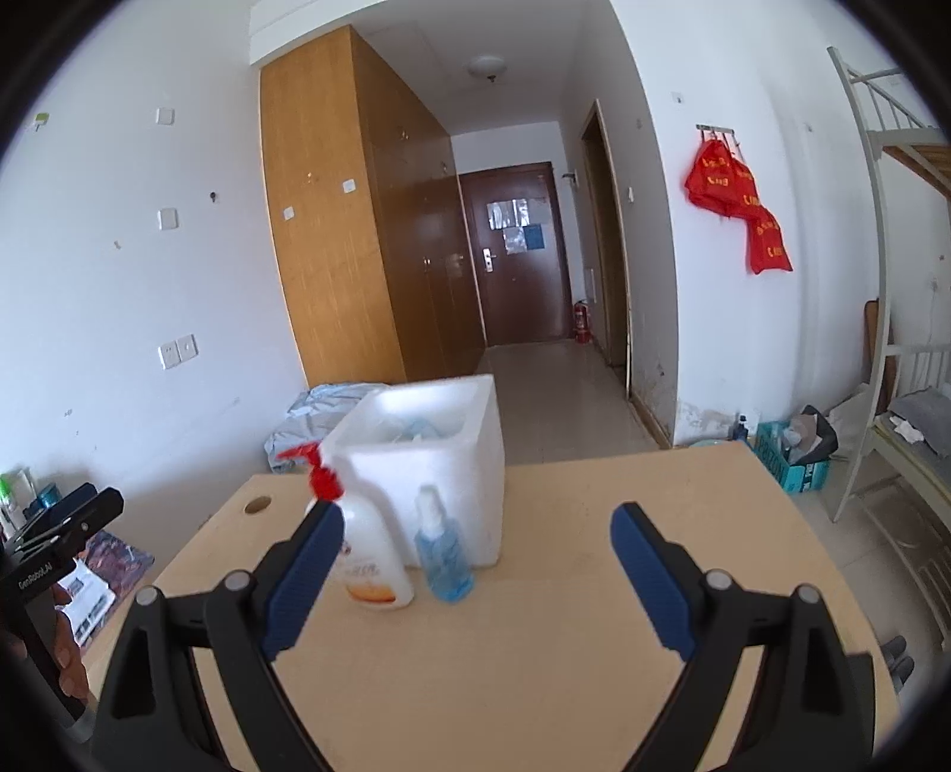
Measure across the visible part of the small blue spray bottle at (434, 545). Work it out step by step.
Actual size ~ 4.1 cm
Edges: (417, 551), (459, 537)
Size in pixels = sqrt((459 - 417)**2 + (551 - 537)**2) = 44 px
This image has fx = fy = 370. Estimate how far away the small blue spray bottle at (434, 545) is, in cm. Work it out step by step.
Depth = focal length * actual size / size in pixels = 370 * 4.1 / 44 = 34.5 cm
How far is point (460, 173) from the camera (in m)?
3.42
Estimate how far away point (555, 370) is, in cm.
316.6
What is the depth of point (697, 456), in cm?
48.0
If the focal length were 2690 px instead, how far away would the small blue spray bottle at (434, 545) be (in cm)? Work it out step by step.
Depth = focal length * actual size / size in pixels = 2690 * 4.1 / 44 = 250.7 cm
